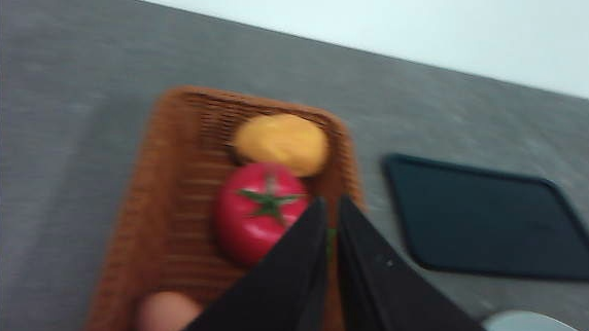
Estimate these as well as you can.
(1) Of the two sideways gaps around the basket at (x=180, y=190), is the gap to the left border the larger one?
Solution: no
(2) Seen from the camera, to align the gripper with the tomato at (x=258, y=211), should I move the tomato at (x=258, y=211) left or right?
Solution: right
